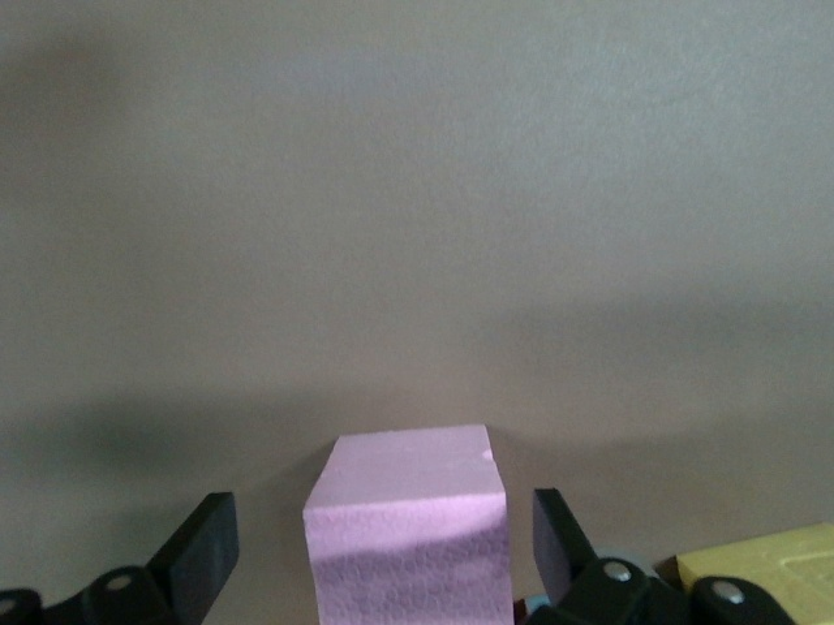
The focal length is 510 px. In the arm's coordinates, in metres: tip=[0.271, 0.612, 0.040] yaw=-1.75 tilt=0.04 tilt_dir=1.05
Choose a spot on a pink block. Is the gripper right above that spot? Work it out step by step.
Pink block: at (407, 507)
Going straight down, the gripper lands at: (387, 497)
Offset right in the image ≈ 0.007 m
Offset up in the image ≈ 0.006 m
Image right, in the arm's axes = (cos(yaw), sin(yaw)) = (cos(-1.75), sin(-1.75)) = (-0.178, -0.984)
Image up, in the arm's axes = (-sin(yaw), cos(yaw)) = (0.984, -0.178)
Move = offset right · image right + offset up · image up = 0.007 · (-0.178, -0.984) + 0.006 · (0.984, -0.178) = (0.005, -0.008) m
Target = tip + move = (0.271, 0.612) + (0.005, -0.008) = (0.276, 0.604) m
Distance to move = √(0.005² + (-0.008)²) = 0.009 m
Lined up (within 0.02 m)? 0.009 < 0.02, so yes
